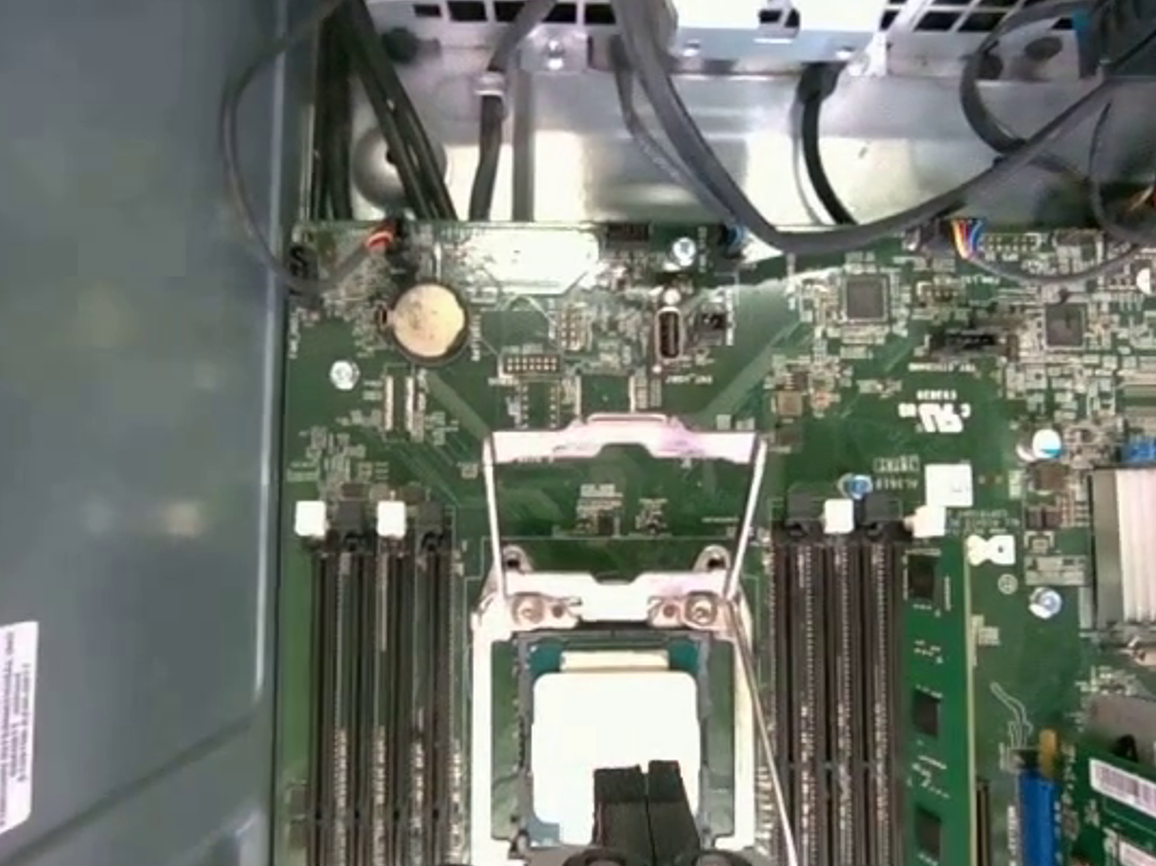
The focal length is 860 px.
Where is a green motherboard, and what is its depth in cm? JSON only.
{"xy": [824, 465], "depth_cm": 23.9}
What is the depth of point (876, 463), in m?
0.239
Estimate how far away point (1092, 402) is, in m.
0.243
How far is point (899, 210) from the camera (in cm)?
25.9
